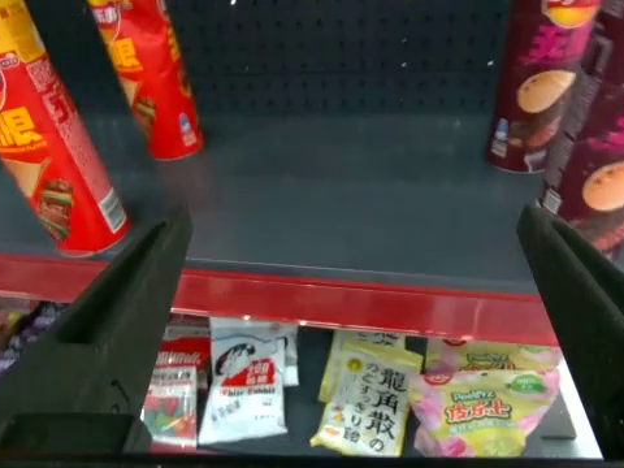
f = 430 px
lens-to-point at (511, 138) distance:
40.2 cm
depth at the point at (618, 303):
9.3 cm
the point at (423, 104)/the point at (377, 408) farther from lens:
the point at (377, 408)
